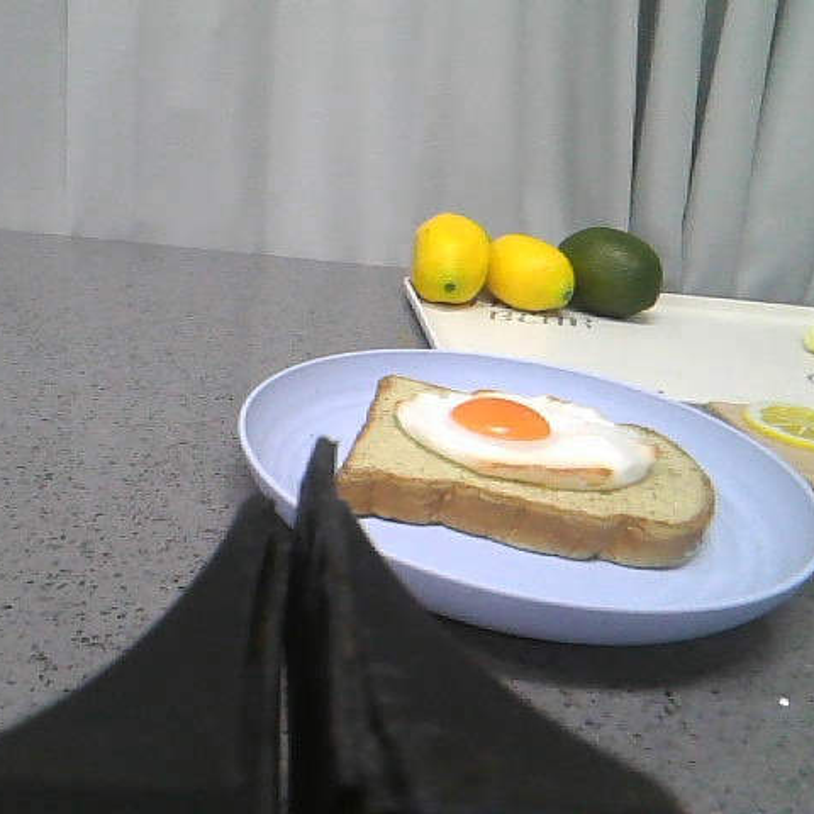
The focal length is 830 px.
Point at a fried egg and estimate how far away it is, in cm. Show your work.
Pixel: (536, 440)
Edges: (397, 412), (654, 461)
Size in pixels = sqrt((654 - 397)^2 + (461 - 412)^2) = 262 px
True size ≈ 10.3 cm
Distance from the camera = focal length * true size / size in pixels = 830 * 10.3 / 262 = 32.6 cm
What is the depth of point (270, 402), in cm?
37.2
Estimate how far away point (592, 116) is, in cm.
73.4
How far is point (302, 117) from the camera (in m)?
0.747
